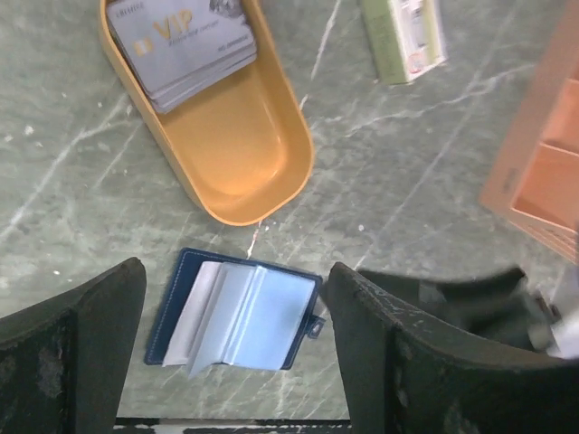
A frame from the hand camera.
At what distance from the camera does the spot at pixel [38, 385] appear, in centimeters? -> Looking through the camera, the spot at pixel [38, 385] is about 7.0 cm away.
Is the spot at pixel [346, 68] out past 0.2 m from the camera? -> Yep
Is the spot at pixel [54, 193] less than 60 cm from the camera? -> Yep
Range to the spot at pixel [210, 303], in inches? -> The range from the camera to the spot at pixel [210, 303] is 12.4 in.
